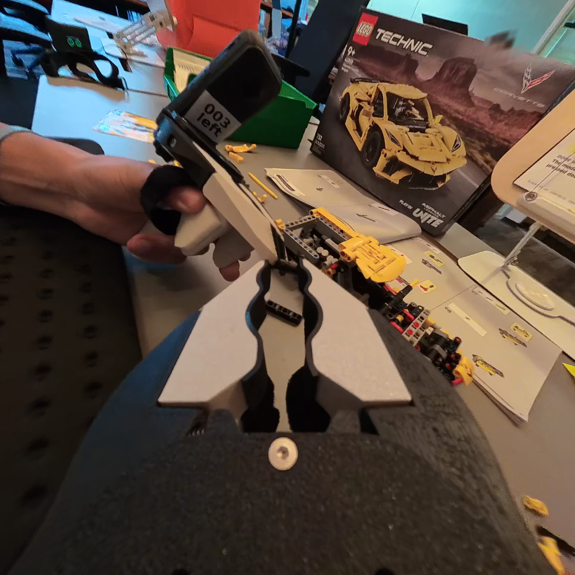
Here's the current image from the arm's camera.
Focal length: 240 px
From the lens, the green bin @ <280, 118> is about 21 in away.
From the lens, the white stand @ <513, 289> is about 16 in away.
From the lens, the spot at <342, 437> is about 2 in away.
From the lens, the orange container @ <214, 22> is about 31 in away.
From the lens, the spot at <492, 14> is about 112 in away.
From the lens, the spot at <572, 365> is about 13 in away.
